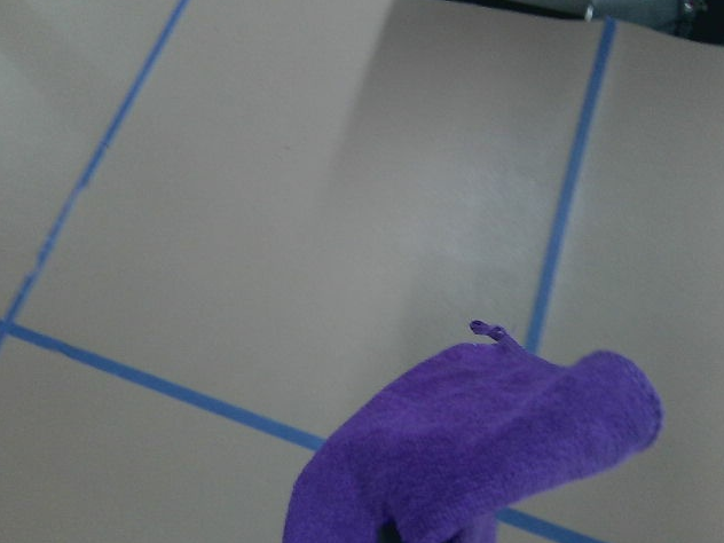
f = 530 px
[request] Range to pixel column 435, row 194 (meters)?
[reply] Maybe 0.415 meters.
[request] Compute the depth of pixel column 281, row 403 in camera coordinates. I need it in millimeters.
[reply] I'd say 377 millimeters.
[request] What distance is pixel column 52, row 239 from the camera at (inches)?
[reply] Close to 17.6 inches.
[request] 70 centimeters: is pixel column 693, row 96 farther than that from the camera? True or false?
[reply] false
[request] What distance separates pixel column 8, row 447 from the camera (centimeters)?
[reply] Roughly 39.2 centimeters from the viewpoint.
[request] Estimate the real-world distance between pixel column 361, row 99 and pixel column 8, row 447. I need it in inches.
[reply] About 15.2 inches apart.
